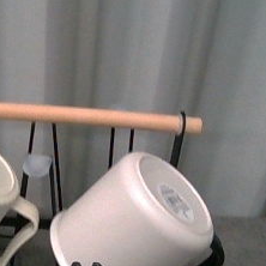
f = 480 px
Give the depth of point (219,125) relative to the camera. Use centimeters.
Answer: 57.1 cm or so.
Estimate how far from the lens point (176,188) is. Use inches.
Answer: Depth: 14.2 in.
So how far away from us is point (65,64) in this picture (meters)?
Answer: 0.498 m or so.
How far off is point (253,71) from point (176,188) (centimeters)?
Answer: 21.6 cm
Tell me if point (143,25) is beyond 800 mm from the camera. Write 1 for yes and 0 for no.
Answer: 0
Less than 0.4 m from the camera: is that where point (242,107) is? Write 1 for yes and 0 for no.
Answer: 0
